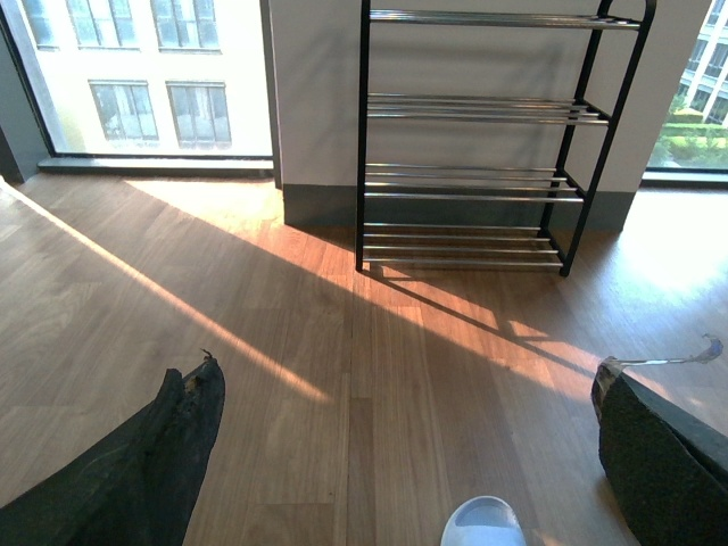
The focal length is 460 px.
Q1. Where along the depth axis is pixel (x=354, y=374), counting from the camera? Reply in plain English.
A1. The camera is 0.767 meters from pixel (x=354, y=374).

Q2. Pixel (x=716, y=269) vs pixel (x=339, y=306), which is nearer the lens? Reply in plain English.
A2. Pixel (x=339, y=306) is closest.

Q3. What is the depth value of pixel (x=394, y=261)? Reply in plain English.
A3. Around 1.079 meters.

